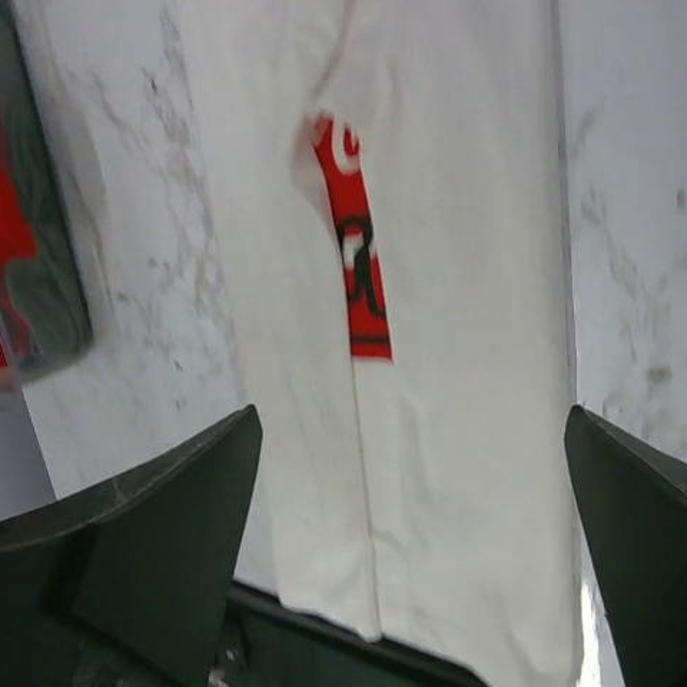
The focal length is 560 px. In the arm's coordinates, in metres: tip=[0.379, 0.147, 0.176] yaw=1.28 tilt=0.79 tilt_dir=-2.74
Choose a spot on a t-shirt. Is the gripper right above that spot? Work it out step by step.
T-shirt: at (400, 315)
Spot straight below the gripper: (589, 307)
Offset right in the picture ≈ -0.115 m
Offset up in the picture ≈ -0.019 m
Picture right, in the arm's axes = (cos(yaw), sin(yaw)) = (cos(1.28), sin(1.28)) = (0.287, 0.958)
Picture up, in the arm's axes = (-sin(yaw), cos(yaw)) = (-0.958, 0.287)
Move = offset right × picture right + offset up × picture up = -0.115 × (0.287, 0.958) + (-0.019) × (-0.958, 0.287) = (-0.015, -0.116) m
Goal = tip + move = (0.379, 0.147) + (-0.015, -0.116) = (0.364, 0.031) m
Length of the move = √((-0.015)² + (-0.116)²) = 0.117 m
Lined up (within 0.02 m)? 0.117 ≥ 0.02, so no
